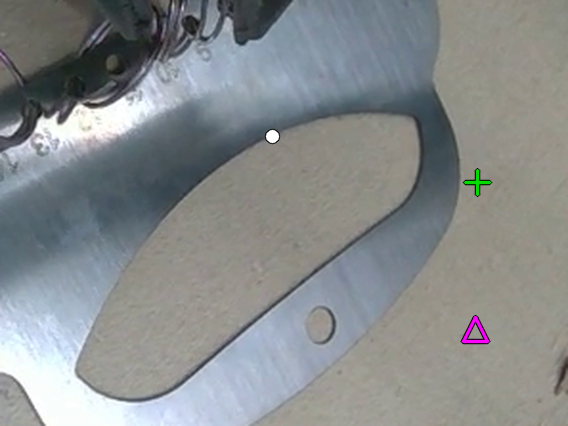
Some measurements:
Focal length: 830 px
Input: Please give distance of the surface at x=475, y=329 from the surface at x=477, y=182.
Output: It's about 3.7 centimetres.
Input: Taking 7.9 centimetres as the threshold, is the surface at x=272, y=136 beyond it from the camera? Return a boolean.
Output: True
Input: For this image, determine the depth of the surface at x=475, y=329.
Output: The camera is 21.4 centimetres from the surface at x=475, y=329.
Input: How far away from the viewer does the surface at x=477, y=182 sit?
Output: I'd estimate 21.9 centimetres.
